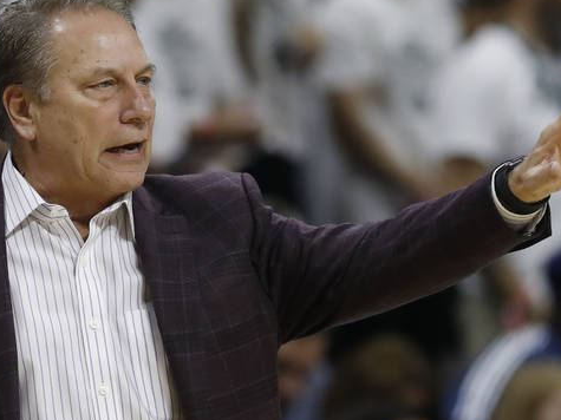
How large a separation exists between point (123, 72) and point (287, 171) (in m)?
8.38

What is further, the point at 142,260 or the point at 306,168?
the point at 306,168

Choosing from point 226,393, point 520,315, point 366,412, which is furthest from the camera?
point 520,315

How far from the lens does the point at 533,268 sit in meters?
16.2

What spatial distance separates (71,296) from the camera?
7336 mm

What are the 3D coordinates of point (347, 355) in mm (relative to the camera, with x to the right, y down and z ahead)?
(254, 552, 14413)

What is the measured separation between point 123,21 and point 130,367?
732 mm

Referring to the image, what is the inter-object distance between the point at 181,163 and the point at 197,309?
7.91 metres

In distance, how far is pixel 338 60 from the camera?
16.5m

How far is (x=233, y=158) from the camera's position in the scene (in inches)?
621

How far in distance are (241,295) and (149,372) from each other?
9.7 inches

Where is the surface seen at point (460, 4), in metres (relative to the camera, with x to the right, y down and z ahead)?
(0.88, -1.01, 18.69)

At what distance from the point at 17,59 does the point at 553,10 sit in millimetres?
9382

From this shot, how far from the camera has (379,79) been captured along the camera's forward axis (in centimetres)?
1674

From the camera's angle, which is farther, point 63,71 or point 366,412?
point 366,412

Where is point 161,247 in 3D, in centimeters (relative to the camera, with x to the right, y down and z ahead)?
(-23, 7, 739)

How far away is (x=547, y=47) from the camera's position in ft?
54.8

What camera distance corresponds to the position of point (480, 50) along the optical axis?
53.7 feet

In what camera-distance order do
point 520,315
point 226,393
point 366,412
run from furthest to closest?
point 520,315 → point 366,412 → point 226,393

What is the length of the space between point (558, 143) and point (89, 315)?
1074 mm

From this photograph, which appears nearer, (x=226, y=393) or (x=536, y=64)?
(x=226, y=393)

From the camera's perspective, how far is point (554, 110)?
53.6 ft

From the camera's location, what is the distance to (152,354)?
7276 mm
